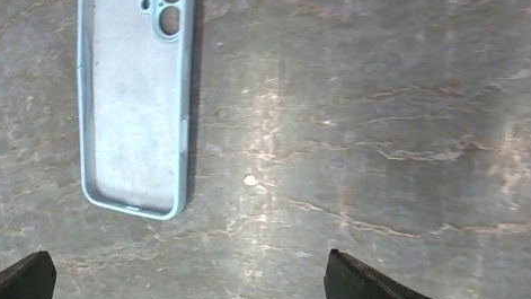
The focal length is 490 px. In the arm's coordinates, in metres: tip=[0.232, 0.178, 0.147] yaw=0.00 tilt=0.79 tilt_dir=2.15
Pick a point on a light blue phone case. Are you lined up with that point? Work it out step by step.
Light blue phone case: at (134, 60)
Where the gripper would land if it went straight down: (310, 182)
Offset right in the image ≈ -0.110 m
Offset up in the image ≈ 0.067 m
Image right, in the arm's axes = (cos(yaw), sin(yaw)) = (cos(0.00), sin(0.00)) = (1.000, 0.000)
Image up, in the arm's axes = (-sin(yaw), cos(yaw)) = (0.000, 1.000)
Move = offset right * image right + offset up * image up = -0.110 * (1.000, 0.000) + 0.067 * (0.000, 1.000) = (-0.110, 0.067) m
New position = tip + move = (0.232, 0.178) + (-0.110, 0.067) = (0.122, 0.245) m
Length of the move = sqrt((-0.110)^2 + 0.067^2) = 0.129 m
Lined up (within 0.02 m)? 0.129 >= 0.02, so no
